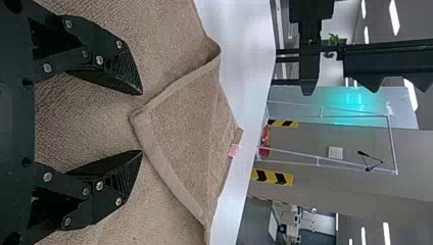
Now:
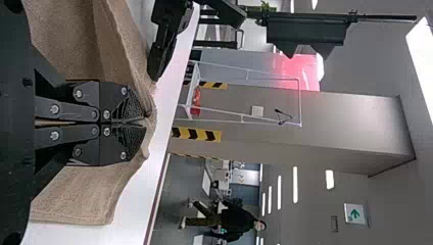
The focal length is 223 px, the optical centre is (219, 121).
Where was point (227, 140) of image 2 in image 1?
[300, 185]
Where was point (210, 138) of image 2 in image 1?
[281, 181]
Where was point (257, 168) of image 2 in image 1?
[332, 215]
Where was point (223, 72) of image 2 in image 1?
[292, 110]
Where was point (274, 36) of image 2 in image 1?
[352, 69]
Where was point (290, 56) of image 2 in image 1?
[374, 90]
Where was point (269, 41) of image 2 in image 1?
[346, 75]
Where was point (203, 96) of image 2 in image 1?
[272, 135]
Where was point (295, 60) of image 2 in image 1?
[380, 94]
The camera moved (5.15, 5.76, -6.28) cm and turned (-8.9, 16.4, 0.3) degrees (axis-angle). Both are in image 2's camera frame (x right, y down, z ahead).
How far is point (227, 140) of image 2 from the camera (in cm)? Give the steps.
Match in image 1: (300, 185)
Lens distortion: small
Corrected for the turn = (300, 185) rotated by (8.9, -16.4, -0.3) degrees = (232, 146)
Shift in y = 146 − 140 = 6 px, too small to triangulate
Depth ≈ 232.0 cm
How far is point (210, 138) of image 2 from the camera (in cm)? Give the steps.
Match in image 1: (281, 181)
Lens distortion: small
Corrected for the turn = (281, 181) rotated by (8.9, -16.4, -0.3) degrees = (215, 143)
Shift in x = 215 − 210 = 5 px, too small to triangulate
Depth ≈ 235.3 cm
